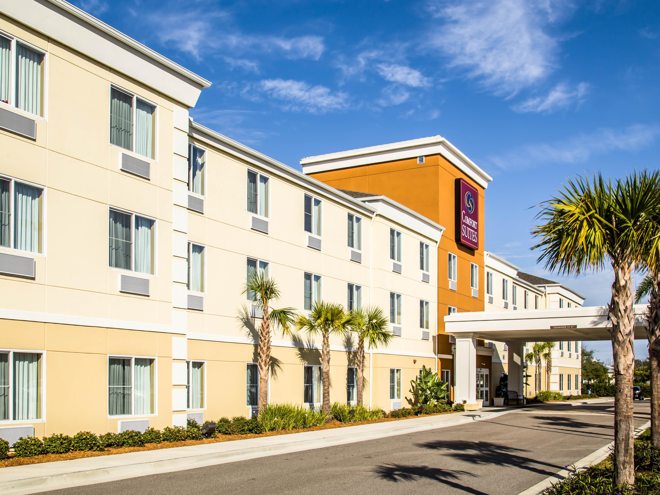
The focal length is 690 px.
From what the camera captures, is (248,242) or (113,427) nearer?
(113,427)

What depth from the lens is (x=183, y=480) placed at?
12972mm

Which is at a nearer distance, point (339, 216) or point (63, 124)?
point (63, 124)

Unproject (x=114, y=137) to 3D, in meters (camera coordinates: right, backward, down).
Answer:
(-5.75, -18.08, -2.92)

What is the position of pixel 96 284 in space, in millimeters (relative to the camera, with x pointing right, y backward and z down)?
(-5859, -17033, 938)

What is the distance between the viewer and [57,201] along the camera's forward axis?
16151 millimetres

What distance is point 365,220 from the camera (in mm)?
33202

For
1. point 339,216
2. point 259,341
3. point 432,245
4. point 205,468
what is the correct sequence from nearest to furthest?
1. point 205,468
2. point 259,341
3. point 339,216
4. point 432,245

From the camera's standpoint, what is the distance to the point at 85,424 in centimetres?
1622

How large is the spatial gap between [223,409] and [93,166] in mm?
9108

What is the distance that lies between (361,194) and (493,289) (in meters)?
20.8

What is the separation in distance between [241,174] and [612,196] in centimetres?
1602

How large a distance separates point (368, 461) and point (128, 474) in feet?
18.5

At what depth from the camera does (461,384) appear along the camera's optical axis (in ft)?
129

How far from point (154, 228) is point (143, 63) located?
15.1 feet

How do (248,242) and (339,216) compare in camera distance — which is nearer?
(248,242)

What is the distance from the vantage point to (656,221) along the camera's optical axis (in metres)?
10.1

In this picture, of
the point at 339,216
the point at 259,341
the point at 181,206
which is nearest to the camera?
the point at 181,206

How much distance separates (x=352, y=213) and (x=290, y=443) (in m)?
15.0

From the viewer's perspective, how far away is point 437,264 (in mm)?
40859

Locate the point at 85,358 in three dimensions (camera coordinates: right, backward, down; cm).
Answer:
(-593, -1649, 268)

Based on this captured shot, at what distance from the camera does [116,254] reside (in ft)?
58.5

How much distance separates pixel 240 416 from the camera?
73.3 ft
